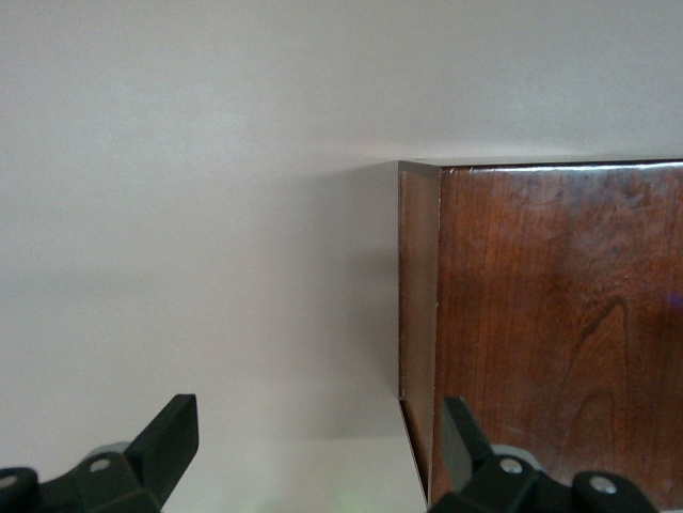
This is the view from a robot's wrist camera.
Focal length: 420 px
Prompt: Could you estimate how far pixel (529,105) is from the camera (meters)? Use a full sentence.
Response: The distance between the lens and pixel (529,105) is 0.51 m.

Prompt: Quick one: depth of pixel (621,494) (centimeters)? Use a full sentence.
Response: The z-distance from the camera to pixel (621,494) is 9 cm.

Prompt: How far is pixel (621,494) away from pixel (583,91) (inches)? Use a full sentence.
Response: Taking depth into account, pixel (621,494) and pixel (583,91) are 22 in apart.

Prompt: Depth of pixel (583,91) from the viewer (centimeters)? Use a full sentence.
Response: The range from the camera to pixel (583,91) is 51 cm.

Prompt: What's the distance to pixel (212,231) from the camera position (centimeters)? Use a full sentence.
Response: The distance between the lens and pixel (212,231) is 54 cm.

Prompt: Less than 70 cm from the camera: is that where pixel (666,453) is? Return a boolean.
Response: True

